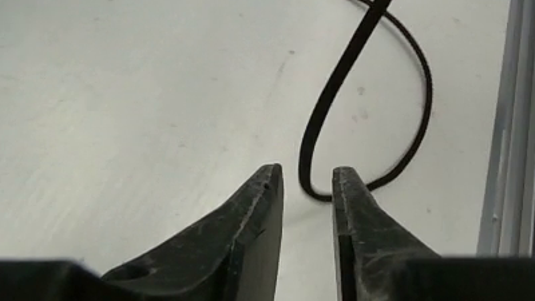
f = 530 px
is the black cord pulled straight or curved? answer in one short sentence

the black cord is curved into a loop.

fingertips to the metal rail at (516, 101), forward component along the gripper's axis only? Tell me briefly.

185 millimetres forward.

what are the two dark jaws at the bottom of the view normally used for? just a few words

gripping and picking things up

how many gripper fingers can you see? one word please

two

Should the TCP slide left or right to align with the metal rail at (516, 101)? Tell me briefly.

Right.

